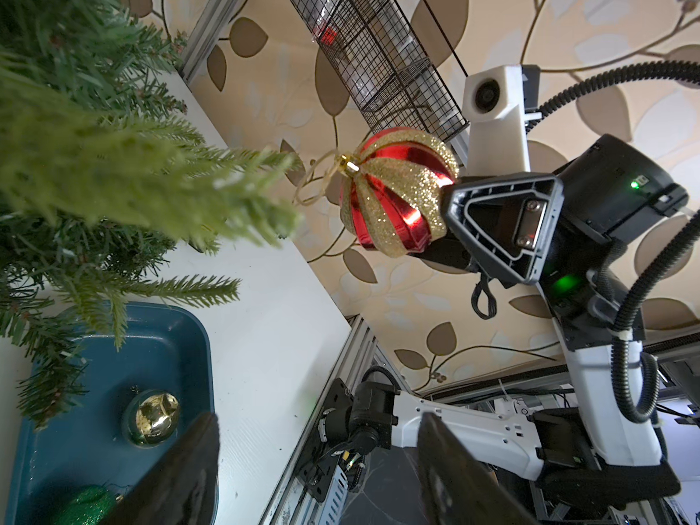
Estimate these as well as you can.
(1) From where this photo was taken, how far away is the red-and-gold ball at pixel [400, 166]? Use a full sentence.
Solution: The z-distance from the camera to the red-and-gold ball at pixel [400, 166] is 16.5 centimeters.
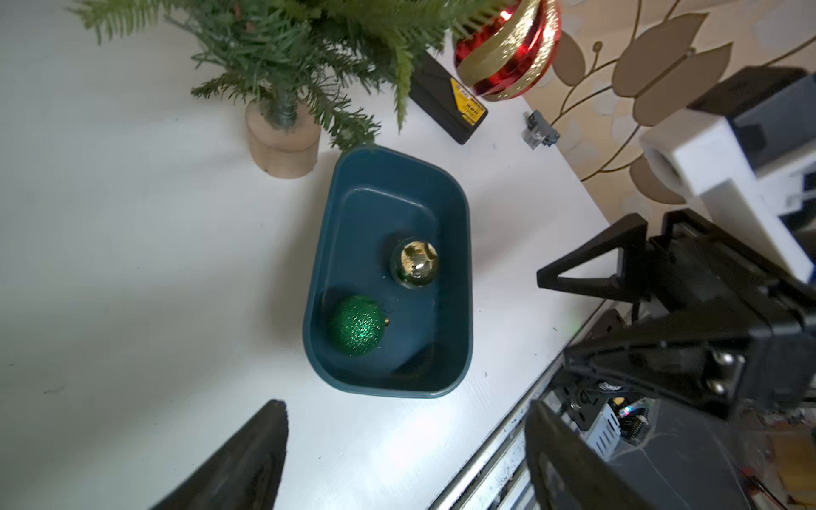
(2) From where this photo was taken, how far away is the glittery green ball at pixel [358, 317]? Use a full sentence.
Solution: The z-distance from the camera to the glittery green ball at pixel [358, 317] is 26.5 centimeters.
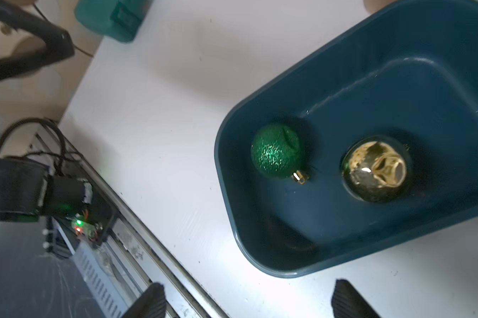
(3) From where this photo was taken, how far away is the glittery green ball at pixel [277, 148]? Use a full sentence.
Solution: The z-distance from the camera to the glittery green ball at pixel [277, 148] is 24.3 centimeters.
